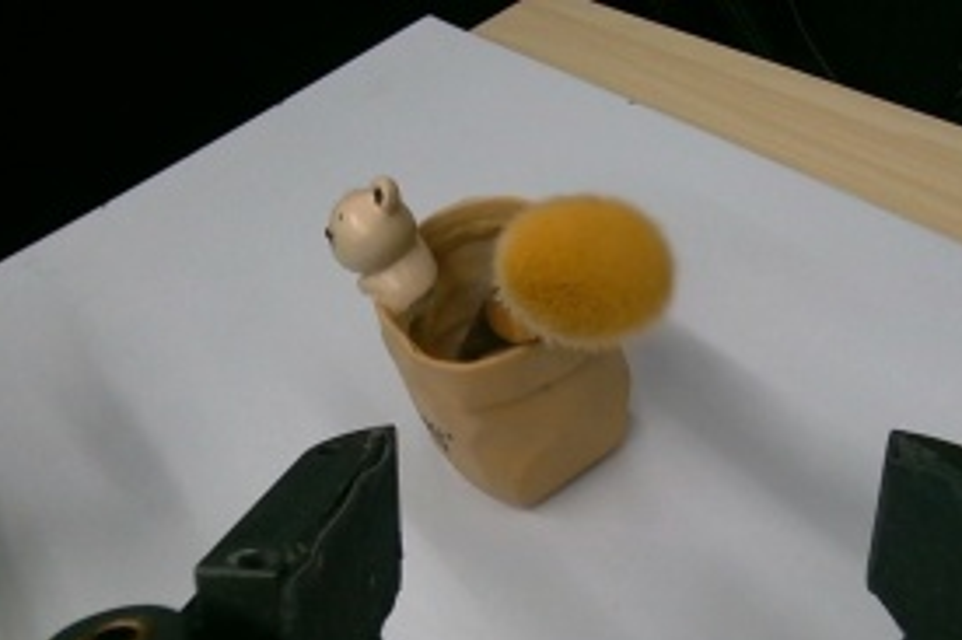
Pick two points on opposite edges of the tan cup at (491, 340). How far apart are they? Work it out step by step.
True size ≈ 10.0 cm
Opposite edges: (419, 228), (578, 475)
Apparent size = sqrt((578 - 419)^2 + (475 - 228)^2) = 294 px
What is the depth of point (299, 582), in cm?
6.8
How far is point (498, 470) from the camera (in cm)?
25.1
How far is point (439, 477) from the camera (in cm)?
28.7
